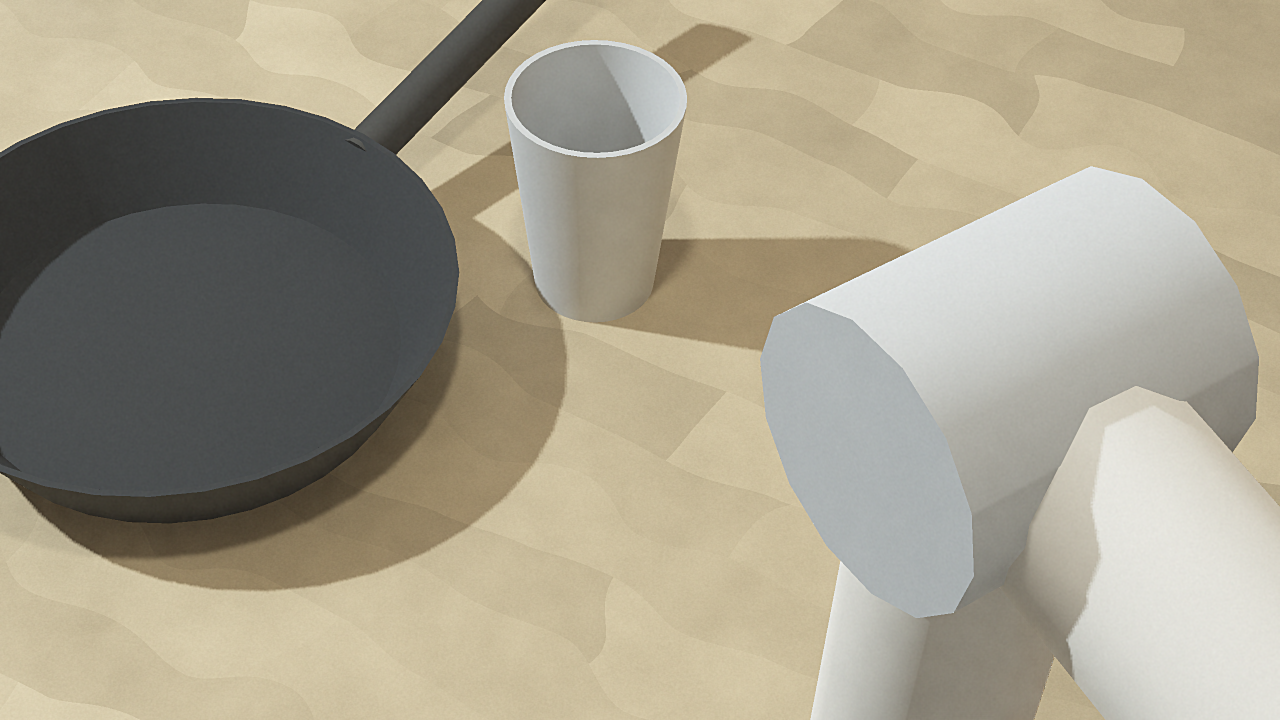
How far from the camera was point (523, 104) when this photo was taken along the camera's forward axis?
0.973 meters

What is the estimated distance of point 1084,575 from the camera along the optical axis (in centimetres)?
45.2

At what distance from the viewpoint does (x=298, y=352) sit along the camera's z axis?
0.990 meters

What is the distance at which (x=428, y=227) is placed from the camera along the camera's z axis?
0.998 m

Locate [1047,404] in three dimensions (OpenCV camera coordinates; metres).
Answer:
(0.081, 0.009, 0.454)

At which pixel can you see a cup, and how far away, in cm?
[595, 195], 94.5 cm

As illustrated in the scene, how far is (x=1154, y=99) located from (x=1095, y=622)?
718 mm

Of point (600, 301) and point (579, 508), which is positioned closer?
point (579, 508)

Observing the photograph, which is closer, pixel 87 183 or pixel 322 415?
pixel 322 415

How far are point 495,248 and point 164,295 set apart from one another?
5.92 inches

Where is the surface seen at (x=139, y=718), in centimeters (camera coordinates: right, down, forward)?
(-18.9, 13.6, 86.1)

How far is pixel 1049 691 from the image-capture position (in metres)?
0.878

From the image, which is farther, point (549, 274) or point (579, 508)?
point (549, 274)

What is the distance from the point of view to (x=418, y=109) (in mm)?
1041

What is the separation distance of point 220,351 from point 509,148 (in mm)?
186

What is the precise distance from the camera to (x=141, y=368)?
0.981 meters

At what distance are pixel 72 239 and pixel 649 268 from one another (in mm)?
265

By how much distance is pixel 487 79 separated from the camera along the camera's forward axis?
1.128 m
